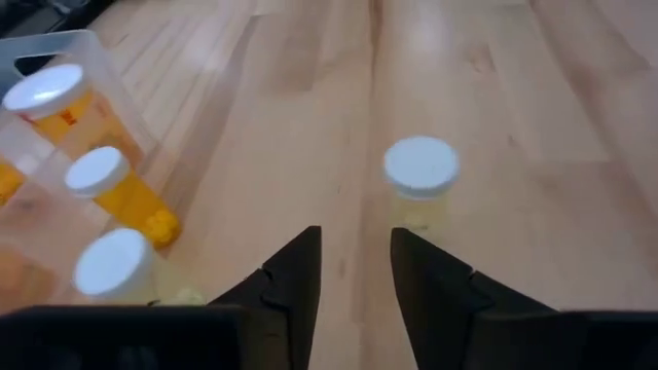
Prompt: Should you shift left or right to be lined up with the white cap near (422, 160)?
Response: Right, as far as I can tell.

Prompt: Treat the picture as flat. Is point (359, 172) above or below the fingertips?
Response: Point (359, 172) appears above the fingertips in the picture.

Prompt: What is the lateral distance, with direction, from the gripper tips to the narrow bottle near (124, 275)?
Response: For the narrow bottle near (124, 275): 82 millimetres left.

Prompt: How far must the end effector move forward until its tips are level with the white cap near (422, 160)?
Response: 22 millimetres from the fingertips.

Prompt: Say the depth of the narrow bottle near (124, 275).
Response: 115 millimetres, roughly.

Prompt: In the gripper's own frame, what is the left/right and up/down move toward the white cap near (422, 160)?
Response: It's 23 millimetres right and 23 millimetres up in the gripper's frame.

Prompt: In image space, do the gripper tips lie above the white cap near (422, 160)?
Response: No.

